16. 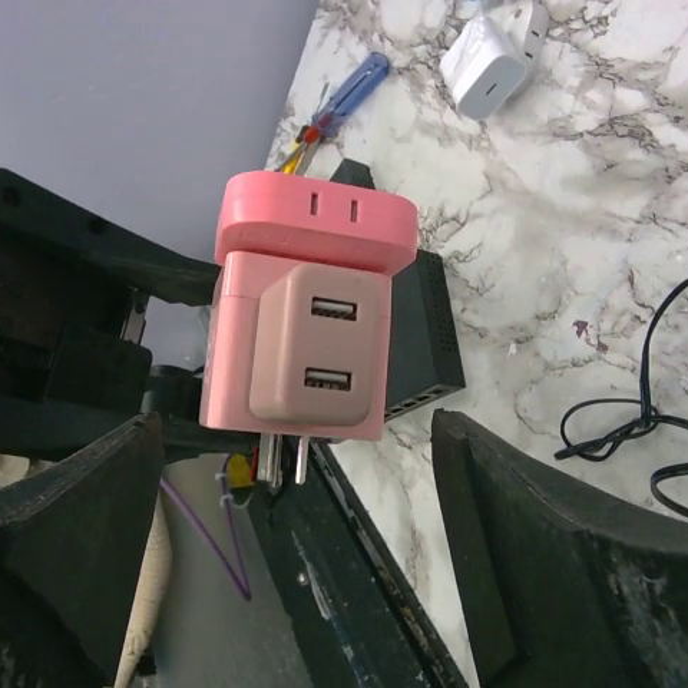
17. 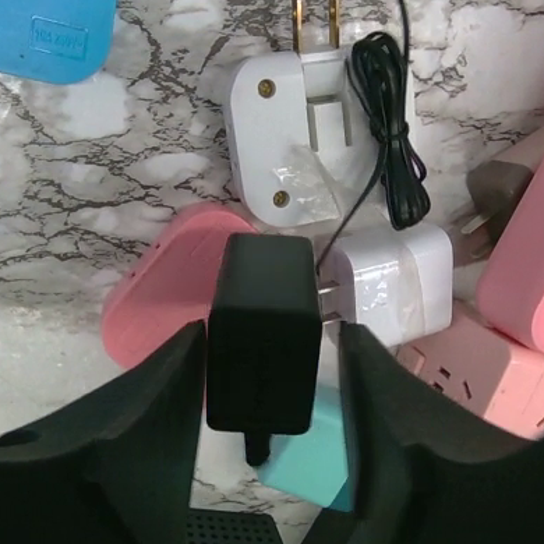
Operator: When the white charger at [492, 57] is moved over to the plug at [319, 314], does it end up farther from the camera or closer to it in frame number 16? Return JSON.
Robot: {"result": "closer"}
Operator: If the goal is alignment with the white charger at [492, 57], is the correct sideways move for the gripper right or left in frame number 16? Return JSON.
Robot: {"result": "right"}
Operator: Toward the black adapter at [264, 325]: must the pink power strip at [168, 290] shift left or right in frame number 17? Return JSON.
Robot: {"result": "right"}
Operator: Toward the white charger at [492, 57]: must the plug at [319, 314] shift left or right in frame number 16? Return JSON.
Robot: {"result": "right"}
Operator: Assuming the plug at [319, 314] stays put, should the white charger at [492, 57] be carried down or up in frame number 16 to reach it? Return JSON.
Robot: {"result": "down"}
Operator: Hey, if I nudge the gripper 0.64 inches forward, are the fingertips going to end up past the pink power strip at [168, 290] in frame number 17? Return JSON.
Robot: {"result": false}
